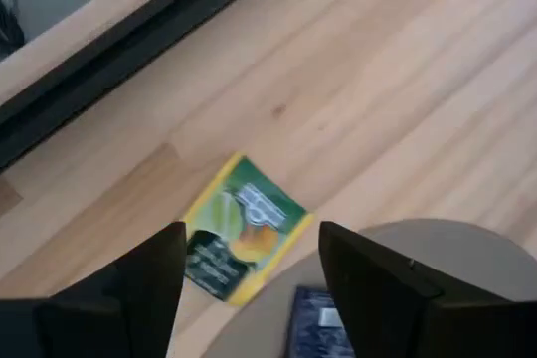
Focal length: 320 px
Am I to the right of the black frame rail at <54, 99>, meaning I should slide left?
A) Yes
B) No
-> A
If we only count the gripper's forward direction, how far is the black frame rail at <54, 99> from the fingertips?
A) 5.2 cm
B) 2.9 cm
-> A
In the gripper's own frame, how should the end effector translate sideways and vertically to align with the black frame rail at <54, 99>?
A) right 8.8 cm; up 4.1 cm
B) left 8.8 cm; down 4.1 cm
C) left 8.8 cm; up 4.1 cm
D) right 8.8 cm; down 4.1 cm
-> C
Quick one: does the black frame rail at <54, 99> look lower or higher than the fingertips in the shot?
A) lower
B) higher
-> B
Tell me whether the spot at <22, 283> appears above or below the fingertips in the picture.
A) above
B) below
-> B
